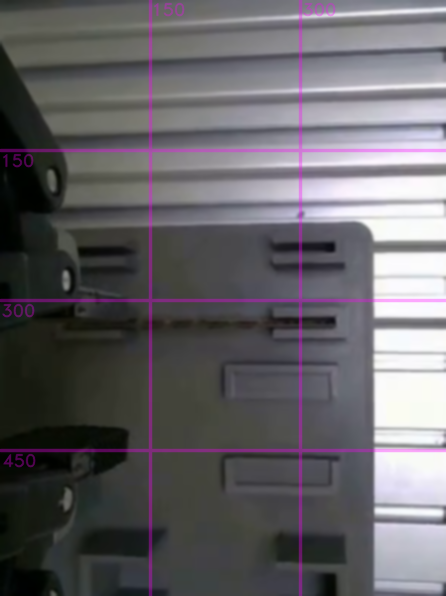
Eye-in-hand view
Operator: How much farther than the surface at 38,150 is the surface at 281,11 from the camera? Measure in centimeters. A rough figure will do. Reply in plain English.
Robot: Approximately 21 centimeters.
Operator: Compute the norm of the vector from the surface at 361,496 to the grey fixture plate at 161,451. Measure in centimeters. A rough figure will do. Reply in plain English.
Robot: Best guess: 11 centimeters.
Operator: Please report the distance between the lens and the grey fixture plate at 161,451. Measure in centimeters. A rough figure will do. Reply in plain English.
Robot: I'd estimate 31 centimeters.
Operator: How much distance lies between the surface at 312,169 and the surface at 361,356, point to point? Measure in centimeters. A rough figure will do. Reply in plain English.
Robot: That's roughly 10 centimeters.
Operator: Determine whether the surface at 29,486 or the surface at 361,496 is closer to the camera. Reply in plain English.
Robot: It looks like the surface at 29,486 is nearer.
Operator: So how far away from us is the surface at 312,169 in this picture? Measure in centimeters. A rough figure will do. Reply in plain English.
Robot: The depth is 31 centimeters.
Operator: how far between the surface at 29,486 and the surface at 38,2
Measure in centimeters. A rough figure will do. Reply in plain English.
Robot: It comes to 33 centimeters.
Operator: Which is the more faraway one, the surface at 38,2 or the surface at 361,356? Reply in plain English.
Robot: The more distant is the surface at 38,2.
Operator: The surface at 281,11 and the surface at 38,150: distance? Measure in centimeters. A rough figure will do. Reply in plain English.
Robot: roughly 26 centimeters
